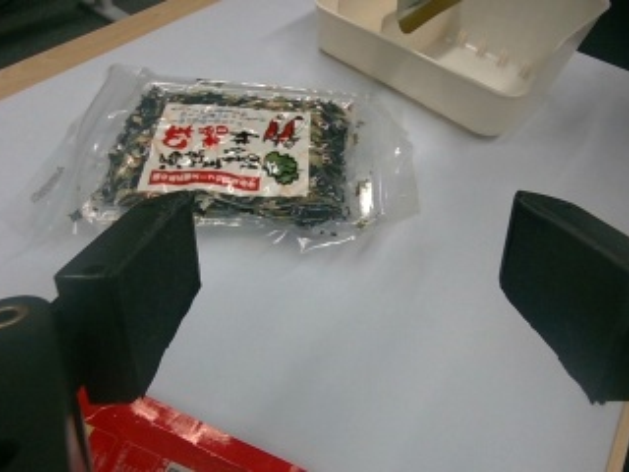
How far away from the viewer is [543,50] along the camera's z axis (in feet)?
1.344

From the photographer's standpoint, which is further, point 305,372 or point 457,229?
point 457,229

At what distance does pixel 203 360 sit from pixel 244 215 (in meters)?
0.097

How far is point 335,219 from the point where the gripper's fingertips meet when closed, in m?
0.185

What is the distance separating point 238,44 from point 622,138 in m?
0.387

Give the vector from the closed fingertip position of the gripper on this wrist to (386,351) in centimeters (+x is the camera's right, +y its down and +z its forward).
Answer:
(3.6, 7.3, 14.6)

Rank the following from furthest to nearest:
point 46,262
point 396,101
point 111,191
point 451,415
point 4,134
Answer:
point 396,101 → point 4,134 → point 111,191 → point 46,262 → point 451,415

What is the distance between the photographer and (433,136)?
0.375m

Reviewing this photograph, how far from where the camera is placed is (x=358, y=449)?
0.723 feet

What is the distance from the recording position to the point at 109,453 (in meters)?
0.203

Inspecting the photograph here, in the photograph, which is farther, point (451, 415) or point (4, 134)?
point (4, 134)

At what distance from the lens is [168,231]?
0.292 ft

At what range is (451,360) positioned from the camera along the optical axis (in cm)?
25.3

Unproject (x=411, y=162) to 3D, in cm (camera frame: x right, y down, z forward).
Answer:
(7.3, -5.5, 31.9)

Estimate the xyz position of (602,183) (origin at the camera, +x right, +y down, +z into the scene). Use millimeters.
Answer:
(245, -44, 355)

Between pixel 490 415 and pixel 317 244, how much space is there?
0.477 feet

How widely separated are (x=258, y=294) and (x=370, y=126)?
17.0 centimetres

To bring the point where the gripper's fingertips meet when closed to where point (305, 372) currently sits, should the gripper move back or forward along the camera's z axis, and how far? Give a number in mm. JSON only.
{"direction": "forward", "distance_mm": 135}

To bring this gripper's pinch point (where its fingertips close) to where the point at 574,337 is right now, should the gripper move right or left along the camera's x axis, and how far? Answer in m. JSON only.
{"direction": "right", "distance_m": 0.044}

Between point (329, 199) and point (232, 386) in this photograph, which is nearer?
point (232, 386)

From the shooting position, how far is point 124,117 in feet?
1.119

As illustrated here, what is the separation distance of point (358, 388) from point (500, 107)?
25.0 cm

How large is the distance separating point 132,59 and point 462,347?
387 mm

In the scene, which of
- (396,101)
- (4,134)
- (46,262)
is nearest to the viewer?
(46,262)

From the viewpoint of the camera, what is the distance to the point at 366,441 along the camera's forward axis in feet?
0.731

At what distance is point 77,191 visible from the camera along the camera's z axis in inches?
11.60

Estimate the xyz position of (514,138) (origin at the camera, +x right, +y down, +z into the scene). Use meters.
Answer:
(0.181, -0.088, 0.382)
